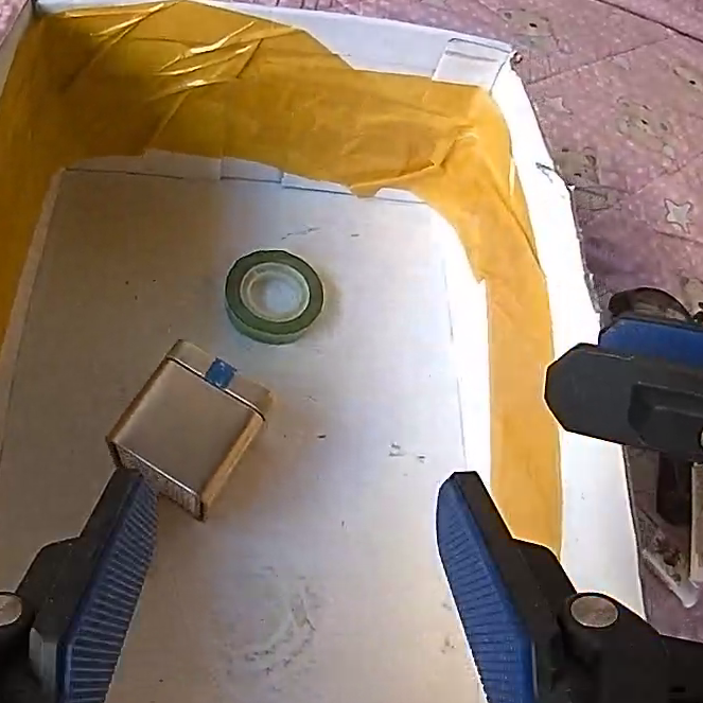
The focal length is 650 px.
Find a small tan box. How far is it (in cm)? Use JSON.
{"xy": [191, 422], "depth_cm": 24.4}
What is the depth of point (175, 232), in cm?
33.9
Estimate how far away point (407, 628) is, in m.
0.26
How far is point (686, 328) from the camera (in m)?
0.14
